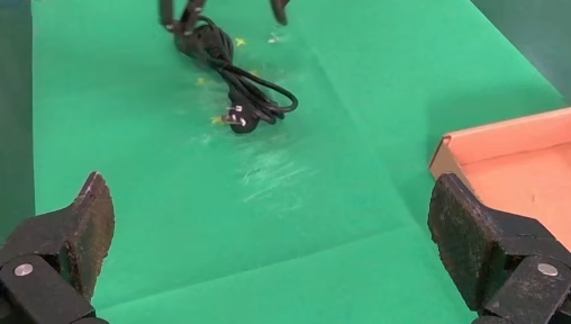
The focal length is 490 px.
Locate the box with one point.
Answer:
x=567, y=179
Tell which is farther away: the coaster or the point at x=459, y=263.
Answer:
no coaster visible
